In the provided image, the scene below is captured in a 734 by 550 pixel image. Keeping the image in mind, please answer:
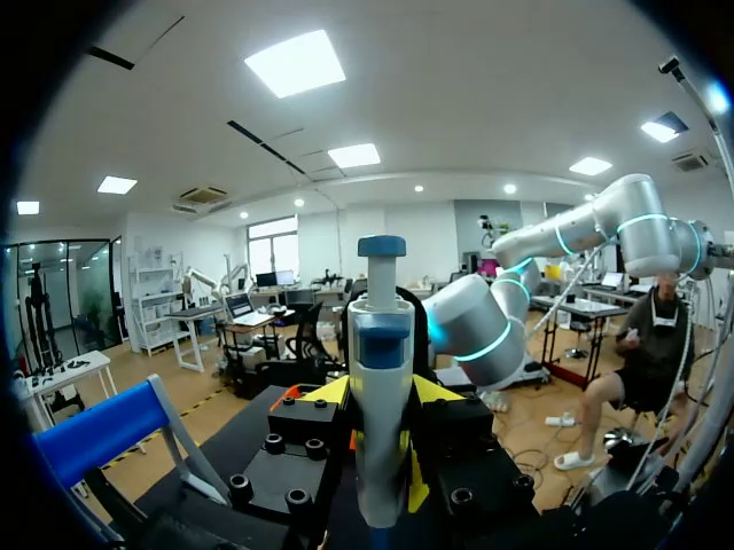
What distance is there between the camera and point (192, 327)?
2.32m

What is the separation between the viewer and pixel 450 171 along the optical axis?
3461mm

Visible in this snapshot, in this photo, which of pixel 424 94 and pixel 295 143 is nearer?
pixel 424 94

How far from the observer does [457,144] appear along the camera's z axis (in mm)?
2644

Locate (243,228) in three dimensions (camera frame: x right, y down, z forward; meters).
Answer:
(-3.605, -1.550, 5.641)

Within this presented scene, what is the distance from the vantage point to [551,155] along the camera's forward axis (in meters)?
2.46

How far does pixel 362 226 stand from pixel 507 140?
3.55 metres

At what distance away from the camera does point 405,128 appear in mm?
2272

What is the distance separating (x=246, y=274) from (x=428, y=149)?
3.06m

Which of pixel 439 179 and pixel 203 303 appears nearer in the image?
pixel 203 303

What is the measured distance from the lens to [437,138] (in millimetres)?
2489

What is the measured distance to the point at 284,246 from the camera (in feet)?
18.33

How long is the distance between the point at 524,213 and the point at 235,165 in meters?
5.83

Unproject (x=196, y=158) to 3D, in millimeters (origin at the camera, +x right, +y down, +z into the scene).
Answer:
(-2153, -1514, 1966)

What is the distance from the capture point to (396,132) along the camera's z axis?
235.2 centimetres

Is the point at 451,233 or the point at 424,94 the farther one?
the point at 451,233

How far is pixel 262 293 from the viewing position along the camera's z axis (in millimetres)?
5207

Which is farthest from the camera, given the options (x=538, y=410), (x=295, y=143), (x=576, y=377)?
(x=295, y=143)

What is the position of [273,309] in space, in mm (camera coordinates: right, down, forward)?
(-1028, 226, 2212)

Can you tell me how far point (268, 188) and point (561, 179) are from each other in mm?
5243

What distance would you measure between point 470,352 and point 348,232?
5.19m

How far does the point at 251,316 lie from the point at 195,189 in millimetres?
2583

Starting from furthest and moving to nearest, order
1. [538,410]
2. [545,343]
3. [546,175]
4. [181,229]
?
[181,229]
[546,175]
[545,343]
[538,410]
